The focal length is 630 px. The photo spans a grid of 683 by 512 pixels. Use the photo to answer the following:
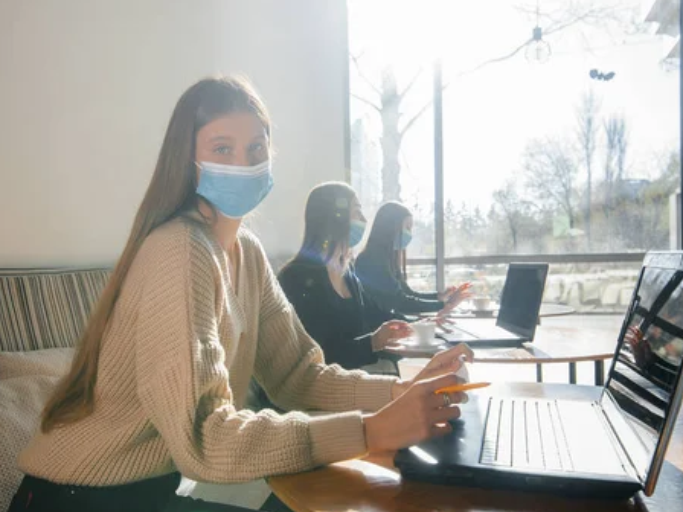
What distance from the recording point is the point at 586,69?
4035 millimetres

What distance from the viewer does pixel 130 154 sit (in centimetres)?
227

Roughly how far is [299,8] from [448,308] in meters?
2.33

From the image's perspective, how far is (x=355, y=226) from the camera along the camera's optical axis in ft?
9.01

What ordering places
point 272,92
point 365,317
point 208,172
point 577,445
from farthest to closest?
1. point 272,92
2. point 365,317
3. point 208,172
4. point 577,445

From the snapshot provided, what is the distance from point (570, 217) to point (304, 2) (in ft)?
7.14

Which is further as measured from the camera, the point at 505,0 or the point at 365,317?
the point at 505,0

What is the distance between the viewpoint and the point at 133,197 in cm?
227

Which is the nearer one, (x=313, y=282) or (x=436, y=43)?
(x=313, y=282)

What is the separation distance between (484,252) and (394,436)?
11.4ft

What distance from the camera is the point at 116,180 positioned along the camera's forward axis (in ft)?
7.19

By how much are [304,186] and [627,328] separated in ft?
10.4

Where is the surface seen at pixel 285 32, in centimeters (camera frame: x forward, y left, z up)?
(385, 34, 137)

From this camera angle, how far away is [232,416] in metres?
0.78

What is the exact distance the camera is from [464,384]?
81cm

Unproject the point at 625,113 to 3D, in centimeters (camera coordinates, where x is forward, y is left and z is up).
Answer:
(398, -174, 87)

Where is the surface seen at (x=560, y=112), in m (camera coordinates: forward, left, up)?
(4.05, -1.37, 0.91)

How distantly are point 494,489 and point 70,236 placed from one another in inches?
65.7

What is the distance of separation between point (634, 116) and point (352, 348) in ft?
9.14

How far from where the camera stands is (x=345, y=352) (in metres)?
2.15

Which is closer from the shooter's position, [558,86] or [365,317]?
[365,317]

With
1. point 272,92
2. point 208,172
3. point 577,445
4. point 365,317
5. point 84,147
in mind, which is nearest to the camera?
point 577,445

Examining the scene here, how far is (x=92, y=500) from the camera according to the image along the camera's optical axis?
0.85m
